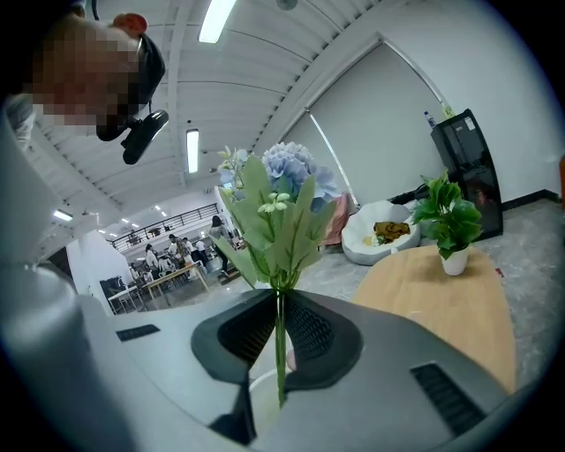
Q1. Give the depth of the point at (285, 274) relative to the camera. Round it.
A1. about 0.11 m

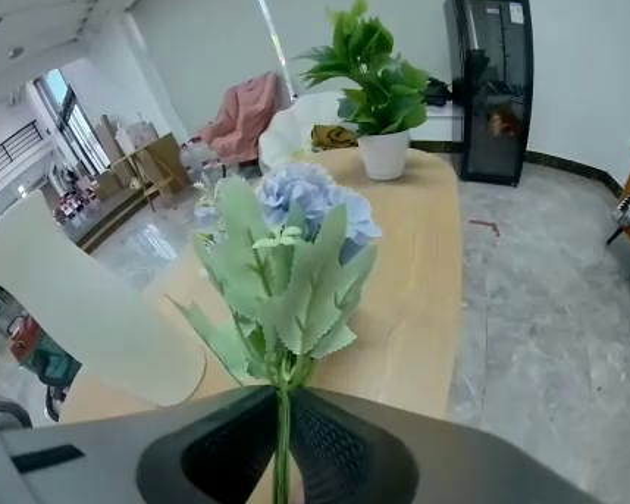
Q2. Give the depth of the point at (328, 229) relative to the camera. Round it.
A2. about 0.11 m

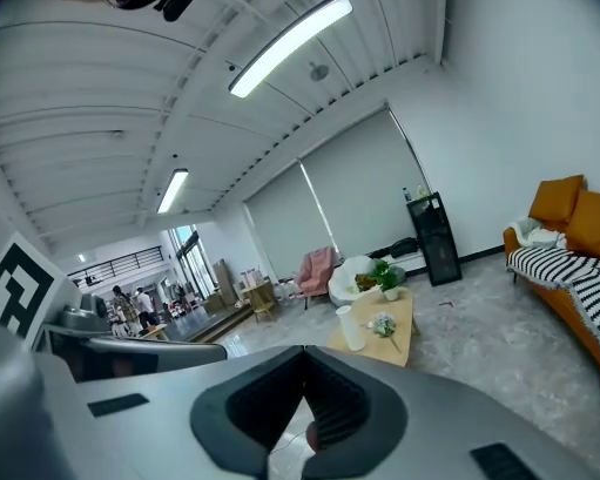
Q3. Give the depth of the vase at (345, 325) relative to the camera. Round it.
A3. about 0.83 m

